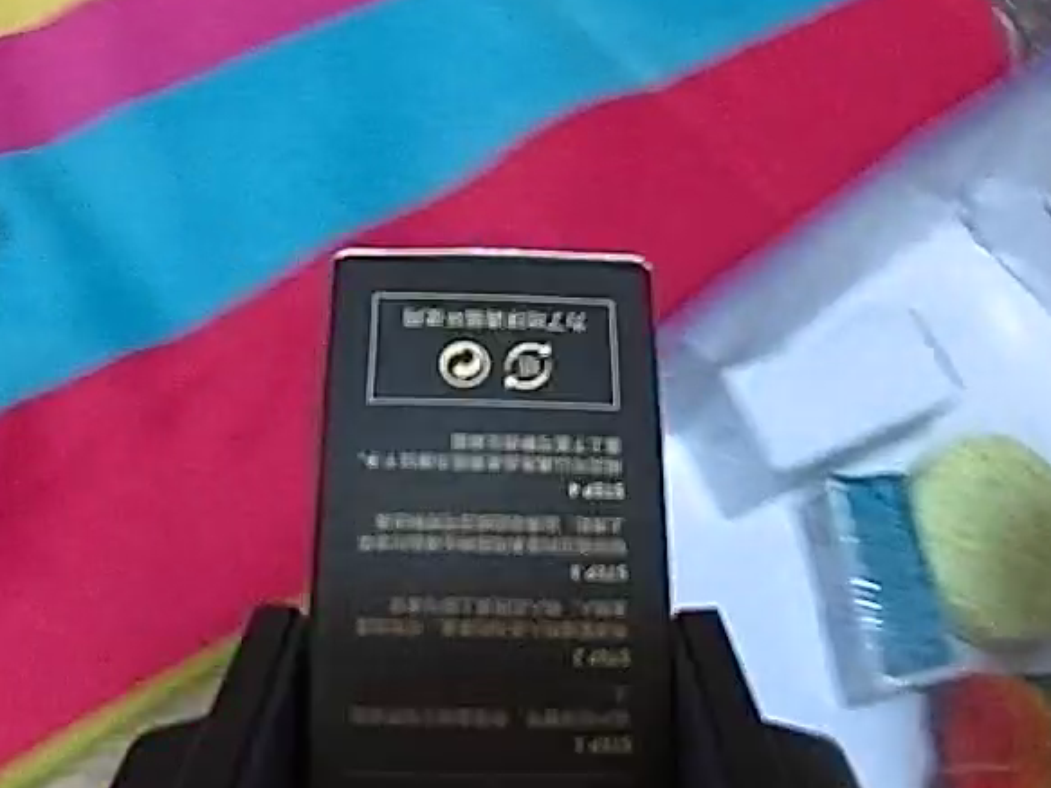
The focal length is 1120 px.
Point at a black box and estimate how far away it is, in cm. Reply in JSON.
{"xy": [487, 595], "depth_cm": 11.1}
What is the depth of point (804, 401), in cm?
33.4
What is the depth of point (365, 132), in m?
0.27
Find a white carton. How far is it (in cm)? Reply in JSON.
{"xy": [835, 384], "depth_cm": 33.9}
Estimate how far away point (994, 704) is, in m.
0.30
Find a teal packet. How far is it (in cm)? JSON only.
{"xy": [889, 565], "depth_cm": 32.8}
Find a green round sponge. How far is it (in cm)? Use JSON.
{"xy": [1006, 538], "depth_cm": 35.1}
